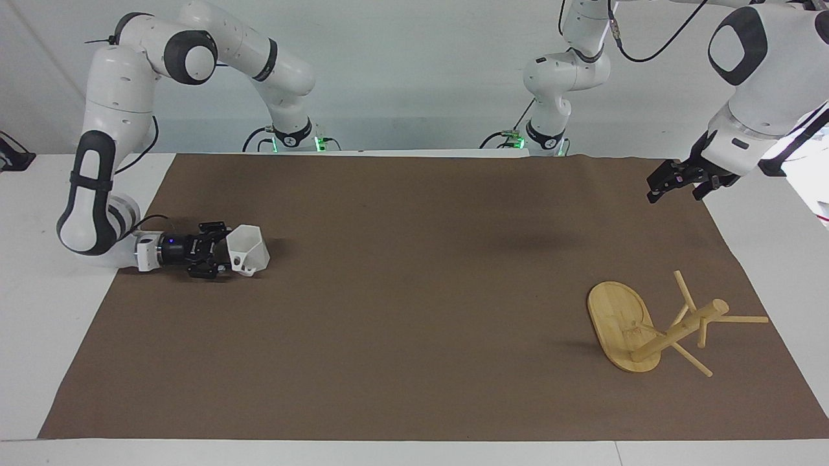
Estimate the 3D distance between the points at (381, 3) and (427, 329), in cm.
120.5
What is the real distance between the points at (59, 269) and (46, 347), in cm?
20.4
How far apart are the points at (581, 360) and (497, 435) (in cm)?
25.4
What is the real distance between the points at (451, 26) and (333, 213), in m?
0.938
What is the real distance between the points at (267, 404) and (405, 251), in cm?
46.8
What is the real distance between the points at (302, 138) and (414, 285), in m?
0.652
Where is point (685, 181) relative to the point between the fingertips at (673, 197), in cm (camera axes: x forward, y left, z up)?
-7.5, 2.8, 2.1
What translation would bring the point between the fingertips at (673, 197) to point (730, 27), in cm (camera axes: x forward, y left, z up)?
-20.1, 5.1, 21.8
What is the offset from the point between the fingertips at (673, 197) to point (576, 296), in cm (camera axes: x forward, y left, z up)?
21.5, 9.5, -22.2
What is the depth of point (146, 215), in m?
1.084
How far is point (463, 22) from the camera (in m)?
1.529
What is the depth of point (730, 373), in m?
0.876
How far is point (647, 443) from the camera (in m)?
0.788
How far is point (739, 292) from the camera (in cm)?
99.2
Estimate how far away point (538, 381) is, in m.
0.854
